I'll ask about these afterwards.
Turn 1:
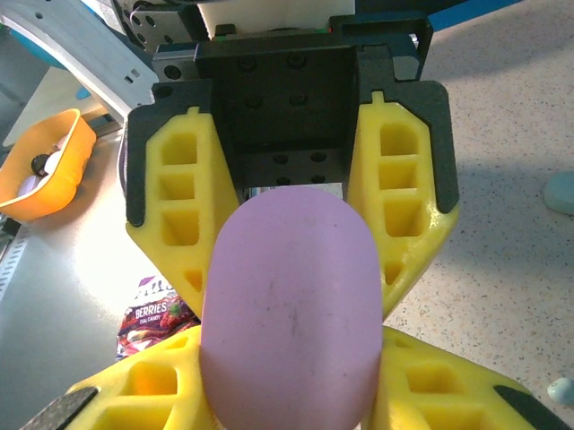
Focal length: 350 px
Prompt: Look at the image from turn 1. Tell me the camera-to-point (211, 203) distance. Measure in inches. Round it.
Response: 4

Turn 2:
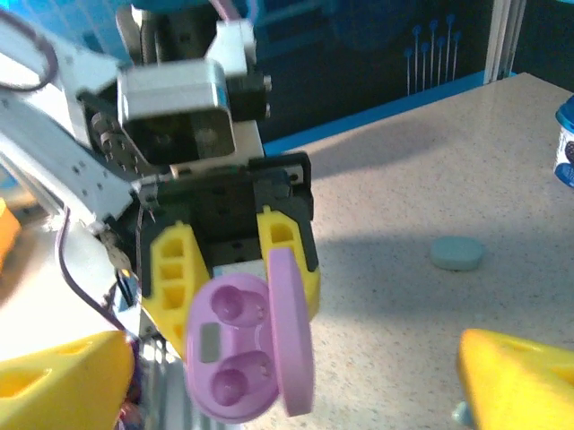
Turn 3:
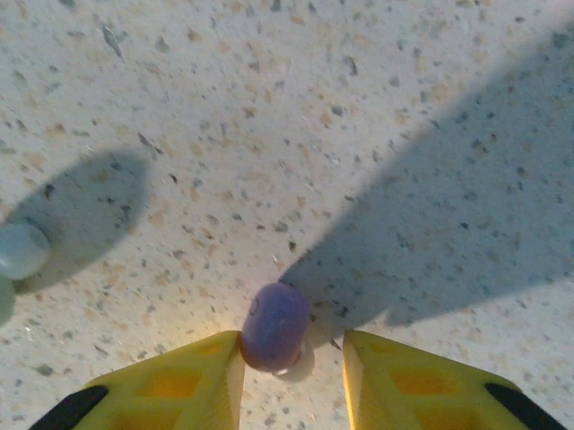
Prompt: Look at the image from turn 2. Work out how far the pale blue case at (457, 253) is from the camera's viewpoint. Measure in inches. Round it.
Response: 17

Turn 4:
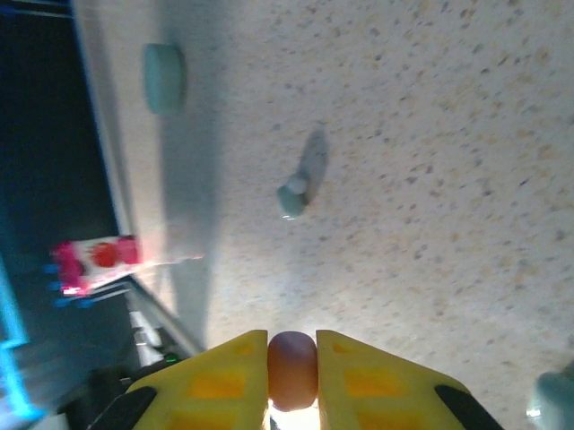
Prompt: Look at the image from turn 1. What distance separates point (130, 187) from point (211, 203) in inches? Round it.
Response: 1

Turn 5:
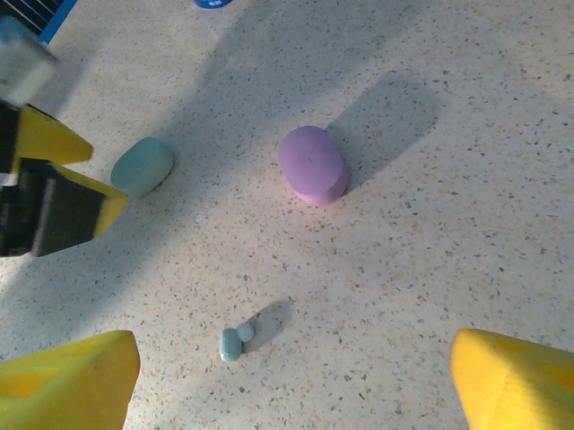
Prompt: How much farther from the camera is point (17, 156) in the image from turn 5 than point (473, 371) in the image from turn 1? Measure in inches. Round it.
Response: 8

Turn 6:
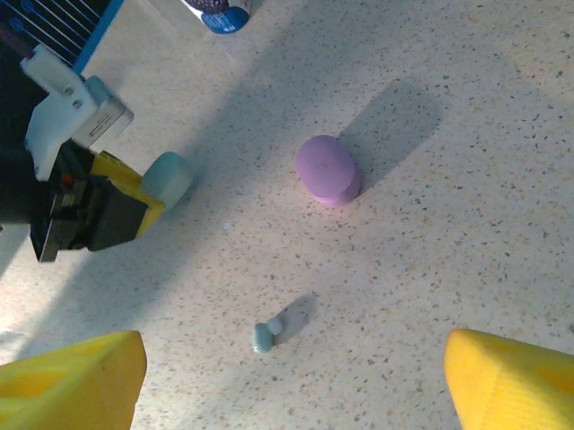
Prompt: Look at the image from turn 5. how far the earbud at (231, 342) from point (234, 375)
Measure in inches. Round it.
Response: 1

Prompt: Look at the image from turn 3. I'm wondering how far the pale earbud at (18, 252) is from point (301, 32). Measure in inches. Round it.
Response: 3

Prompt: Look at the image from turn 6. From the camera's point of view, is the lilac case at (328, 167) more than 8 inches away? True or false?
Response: true

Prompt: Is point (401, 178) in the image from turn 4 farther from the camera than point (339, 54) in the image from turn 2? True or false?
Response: false

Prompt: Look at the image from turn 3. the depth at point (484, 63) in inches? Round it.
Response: 3

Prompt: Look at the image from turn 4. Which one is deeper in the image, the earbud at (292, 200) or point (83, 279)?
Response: point (83, 279)

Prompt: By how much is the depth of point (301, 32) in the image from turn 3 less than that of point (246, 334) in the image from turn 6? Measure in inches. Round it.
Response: 8

